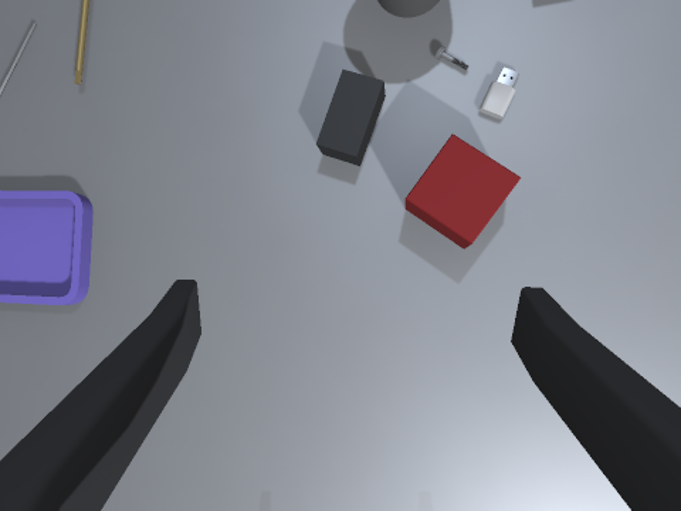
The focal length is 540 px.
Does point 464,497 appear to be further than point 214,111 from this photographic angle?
No

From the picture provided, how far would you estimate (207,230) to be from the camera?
420 mm

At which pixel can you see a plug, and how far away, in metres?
(500, 94), 0.391 metres

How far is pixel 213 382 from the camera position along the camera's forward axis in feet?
1.353

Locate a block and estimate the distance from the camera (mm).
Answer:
(351, 117), 380 mm

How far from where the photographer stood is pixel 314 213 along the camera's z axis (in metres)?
0.411

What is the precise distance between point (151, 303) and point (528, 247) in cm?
28.8

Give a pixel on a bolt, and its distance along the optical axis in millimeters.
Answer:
(450, 58), 399 millimeters

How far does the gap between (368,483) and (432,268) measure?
0.531 feet

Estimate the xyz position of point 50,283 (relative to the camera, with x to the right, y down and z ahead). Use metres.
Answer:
(-0.240, 0.023, 0.431)

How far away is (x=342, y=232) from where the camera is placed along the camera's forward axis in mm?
407

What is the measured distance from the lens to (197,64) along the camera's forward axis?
0.429 meters

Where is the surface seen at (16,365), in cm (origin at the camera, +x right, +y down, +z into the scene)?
(-27.1, 9.2, 43.4)

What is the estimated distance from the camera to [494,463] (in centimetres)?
38.5

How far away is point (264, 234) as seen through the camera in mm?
414

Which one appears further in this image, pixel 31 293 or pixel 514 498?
pixel 31 293

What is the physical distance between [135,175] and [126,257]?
0.222 ft

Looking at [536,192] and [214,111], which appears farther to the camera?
[214,111]

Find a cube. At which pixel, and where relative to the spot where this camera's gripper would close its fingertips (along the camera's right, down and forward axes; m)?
(460, 192), offset (0.071, -0.056, 0.193)

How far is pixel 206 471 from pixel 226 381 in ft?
0.233

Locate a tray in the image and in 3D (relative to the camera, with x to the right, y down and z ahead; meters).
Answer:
(19,247), at (-0.270, -0.007, 0.436)

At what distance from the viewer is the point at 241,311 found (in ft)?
1.355
